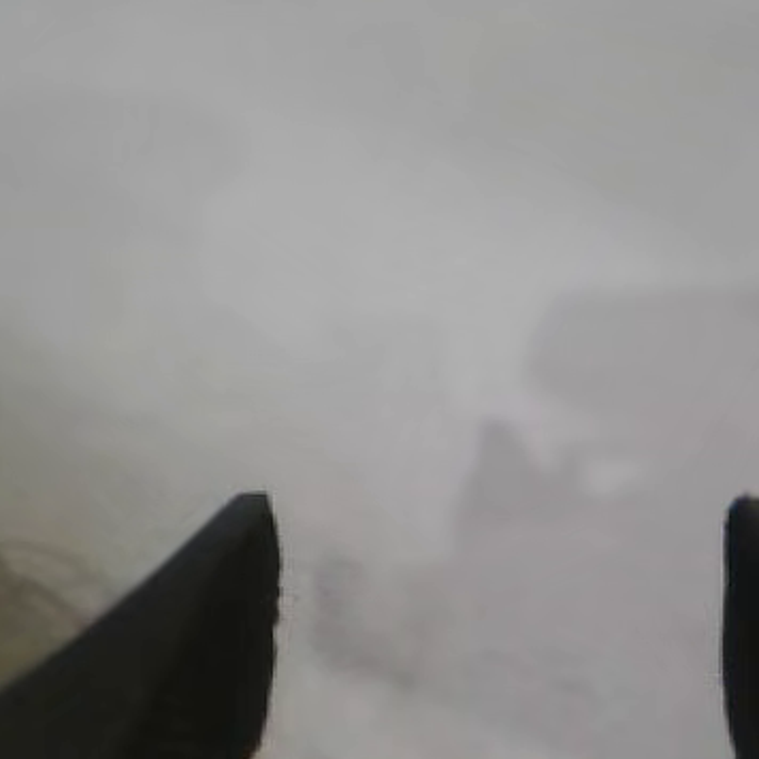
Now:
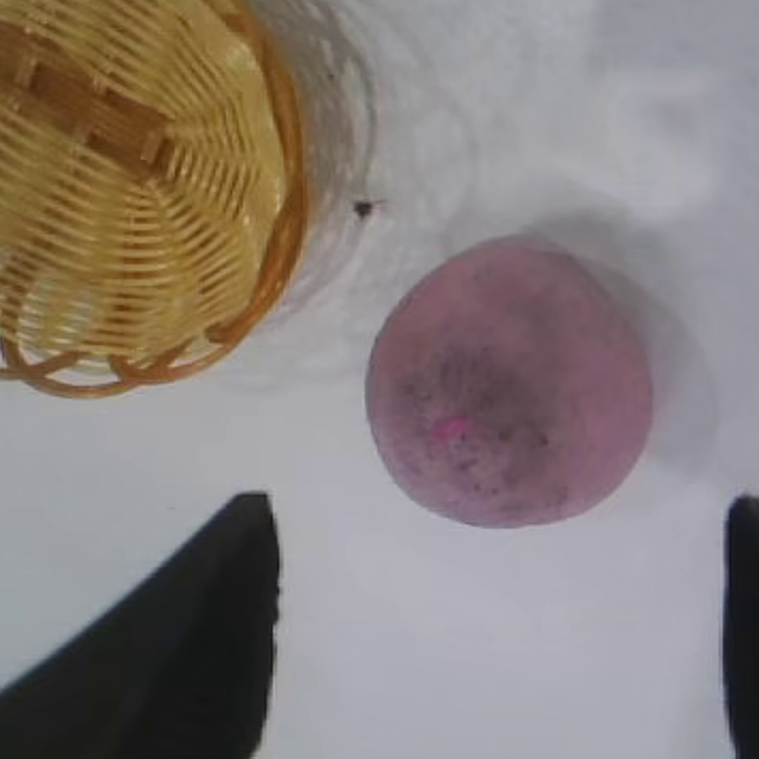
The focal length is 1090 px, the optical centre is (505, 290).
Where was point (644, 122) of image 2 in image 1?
[460, 741]
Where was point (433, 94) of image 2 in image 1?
hidden
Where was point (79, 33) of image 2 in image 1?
out of view
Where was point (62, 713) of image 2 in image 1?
on the gripper
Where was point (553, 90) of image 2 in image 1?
[362, 715]
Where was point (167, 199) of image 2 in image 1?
out of view
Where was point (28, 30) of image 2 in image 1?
out of view
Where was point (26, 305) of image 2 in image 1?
out of view
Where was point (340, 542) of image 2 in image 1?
out of view
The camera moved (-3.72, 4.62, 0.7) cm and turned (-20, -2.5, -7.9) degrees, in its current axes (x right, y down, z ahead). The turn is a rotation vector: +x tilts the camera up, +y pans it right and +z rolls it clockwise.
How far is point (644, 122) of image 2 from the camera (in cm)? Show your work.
Match in image 1: (460, 741)
Lens distortion: small
Without the rotation = (460, 741) rotated by (20, 2.5, 7.9) degrees = (478, 332)
Disparity in y = 332 - 122 = 210 px
Pixels from centre = 332 - 290 = 42 px
Depth = (focal length · move down - pixels from centre · move ahead) / disparity = (1090 · 4.62 - 42 · 0.7) / 210 = (5035.8 - 29.4) / 210 = 5006.4 / 210 = 23.8 cm
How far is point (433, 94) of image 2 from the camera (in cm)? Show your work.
Match in image 1: hidden, so can't triangulate
Estimated depth ≈ 25.3 cm
